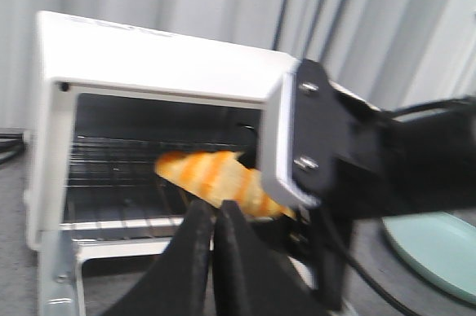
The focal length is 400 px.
Q1. Estimate the distance from the fingertips to the orange-and-cream striped croissant-shaped bread. Tell me briefly.
A1. Around 301 mm, I'd say.

